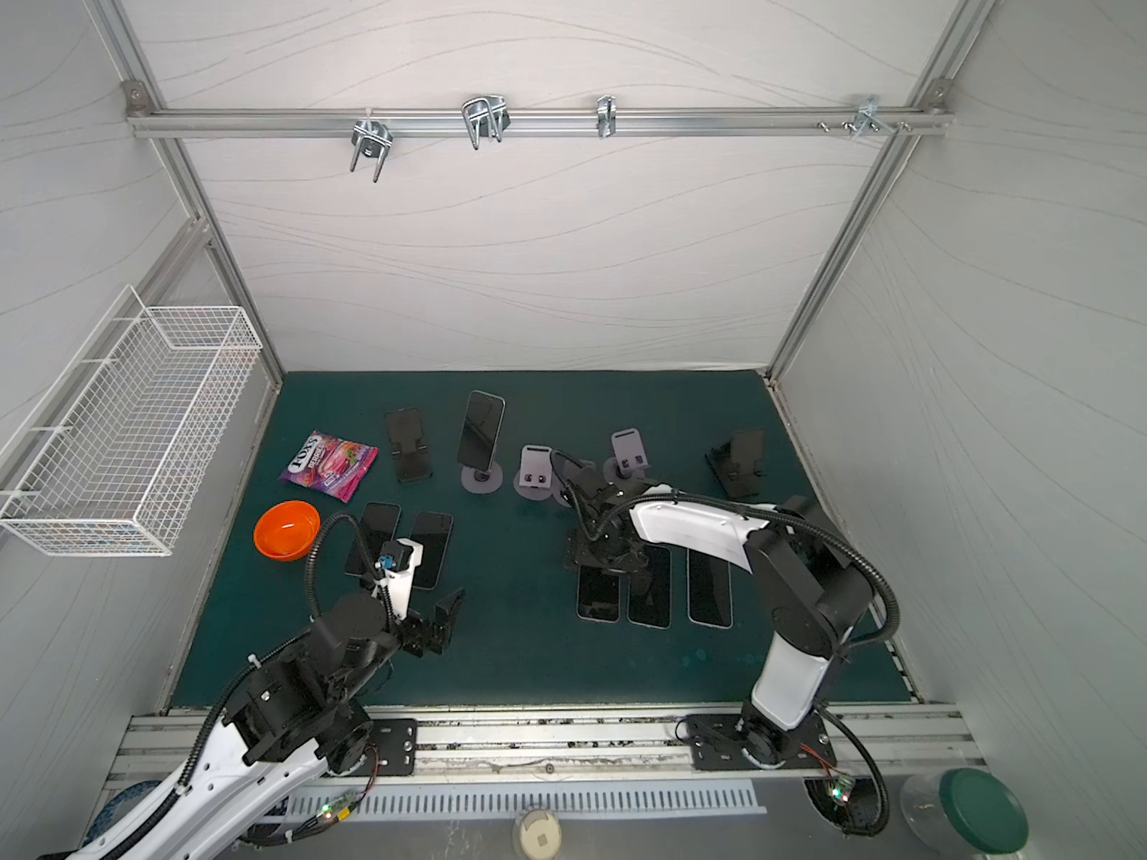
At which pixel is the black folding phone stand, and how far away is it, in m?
(412, 443), 1.044 m
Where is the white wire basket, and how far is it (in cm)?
(131, 430), 72.4 cm
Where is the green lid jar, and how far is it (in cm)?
(962, 812), 61.9 cm
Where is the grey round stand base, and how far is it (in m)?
(477, 480), 1.054 m
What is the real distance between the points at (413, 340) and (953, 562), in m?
1.021
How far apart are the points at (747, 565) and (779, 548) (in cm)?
3.5
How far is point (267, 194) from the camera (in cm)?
93.5
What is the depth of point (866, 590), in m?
0.508
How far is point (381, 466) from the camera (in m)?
1.078
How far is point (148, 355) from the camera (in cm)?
78.1
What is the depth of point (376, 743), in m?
0.748
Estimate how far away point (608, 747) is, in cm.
76.6
